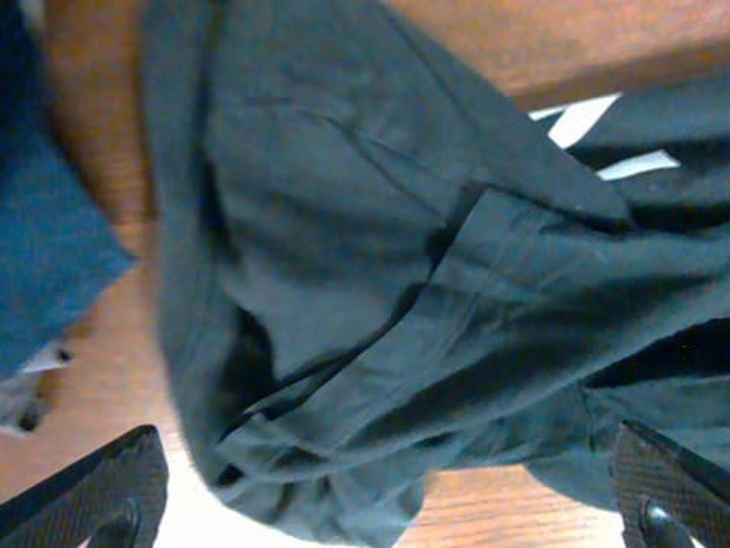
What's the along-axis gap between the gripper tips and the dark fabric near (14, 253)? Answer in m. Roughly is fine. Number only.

0.10

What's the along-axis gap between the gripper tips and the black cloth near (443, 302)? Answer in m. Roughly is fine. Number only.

0.10

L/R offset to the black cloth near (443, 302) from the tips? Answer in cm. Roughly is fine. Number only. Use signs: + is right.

2

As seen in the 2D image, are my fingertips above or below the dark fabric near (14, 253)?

below

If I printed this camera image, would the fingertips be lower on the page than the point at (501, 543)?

no

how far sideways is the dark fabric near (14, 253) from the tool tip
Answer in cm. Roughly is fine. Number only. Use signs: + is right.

-14

